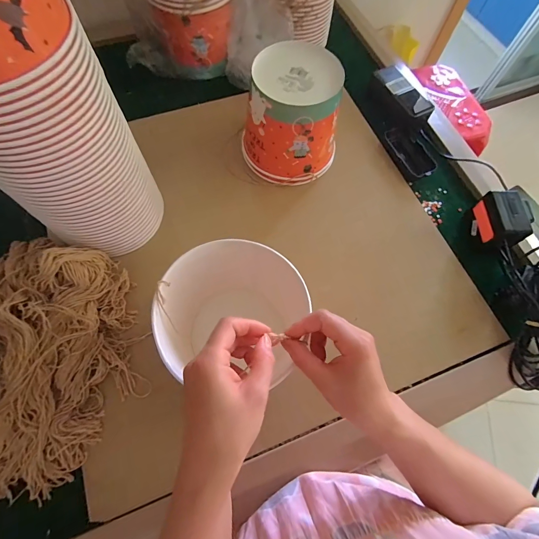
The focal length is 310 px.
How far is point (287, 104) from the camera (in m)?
0.427
